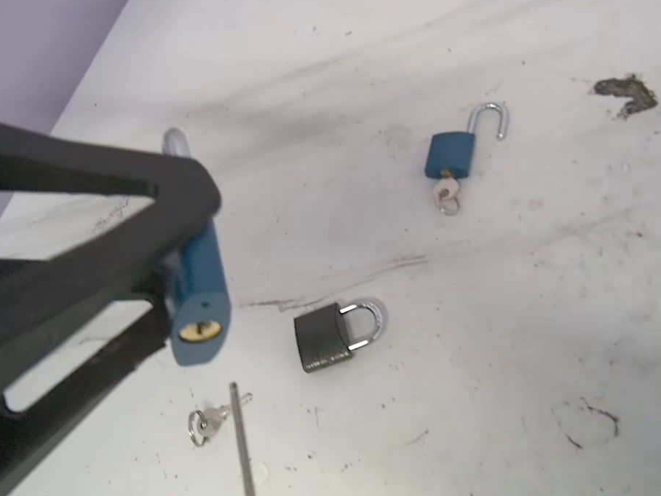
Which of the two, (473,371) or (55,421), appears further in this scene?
(473,371)

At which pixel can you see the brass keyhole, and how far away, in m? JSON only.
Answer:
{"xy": [200, 328], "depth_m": 0.119}

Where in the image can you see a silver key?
[244, 458]

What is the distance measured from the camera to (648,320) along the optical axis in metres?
0.240

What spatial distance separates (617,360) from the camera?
0.773 feet

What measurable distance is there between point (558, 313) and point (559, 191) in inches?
2.55

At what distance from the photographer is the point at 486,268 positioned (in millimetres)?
276

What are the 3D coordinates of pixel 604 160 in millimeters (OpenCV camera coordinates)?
(139, -41, 283)

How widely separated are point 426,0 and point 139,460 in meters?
0.364

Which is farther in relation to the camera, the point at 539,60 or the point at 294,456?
the point at 539,60

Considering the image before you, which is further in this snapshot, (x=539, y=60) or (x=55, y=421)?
(x=539, y=60)

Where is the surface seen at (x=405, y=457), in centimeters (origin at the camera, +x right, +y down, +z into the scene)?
(3.6, 9.8, 24.5)

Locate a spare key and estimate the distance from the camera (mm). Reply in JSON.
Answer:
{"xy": [207, 423], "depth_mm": 289}

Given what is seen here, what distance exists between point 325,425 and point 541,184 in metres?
0.169

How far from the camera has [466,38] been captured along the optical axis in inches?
13.99

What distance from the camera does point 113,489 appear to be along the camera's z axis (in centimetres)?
29.2

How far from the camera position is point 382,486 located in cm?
24.2

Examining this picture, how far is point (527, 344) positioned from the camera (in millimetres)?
252

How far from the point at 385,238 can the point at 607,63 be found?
0.493 ft

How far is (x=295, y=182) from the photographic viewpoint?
35.4 centimetres
